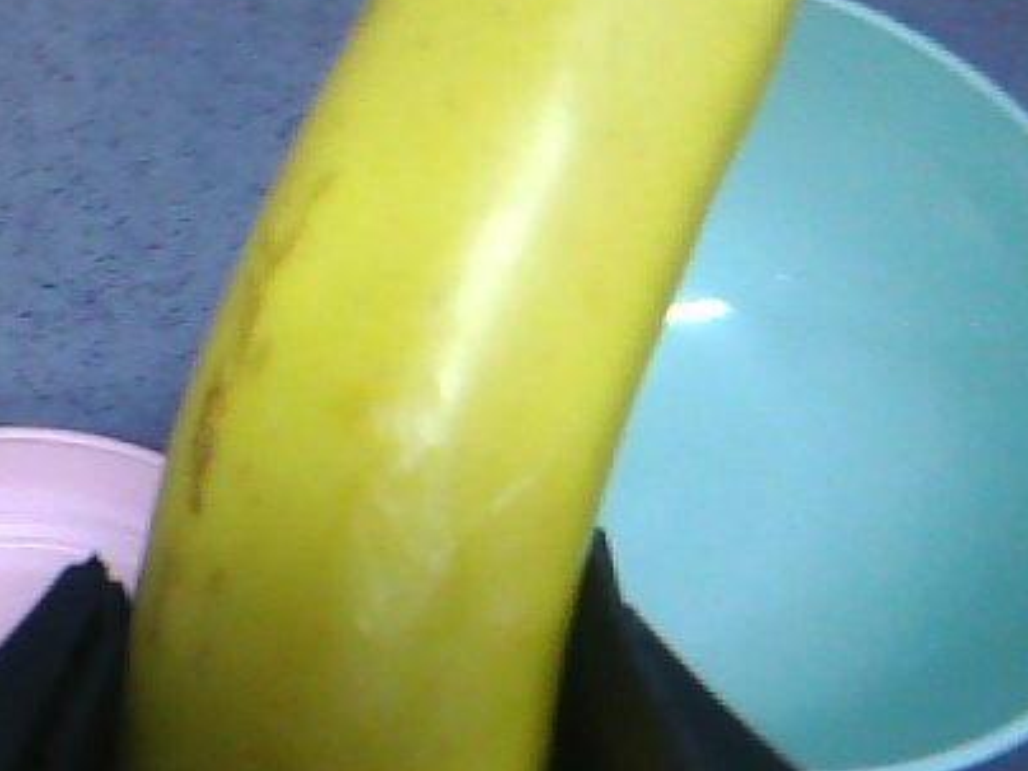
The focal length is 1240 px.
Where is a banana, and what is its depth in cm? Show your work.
Location: (418, 372)
Edge pixels: (197, 370), (604, 483)
Size in pixels = sqrt((604 - 197)**2 + (483 - 370)**2) = 422 px
Real size ~ 3.5 cm
Distance from the camera = focal length * real size / size in pixels = 1240 * 3.5 / 422 = 10.3 cm
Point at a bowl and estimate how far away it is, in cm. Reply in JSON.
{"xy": [886, 510], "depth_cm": 32.4}
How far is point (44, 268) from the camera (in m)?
0.36
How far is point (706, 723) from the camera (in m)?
0.09
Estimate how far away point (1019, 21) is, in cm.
46.1
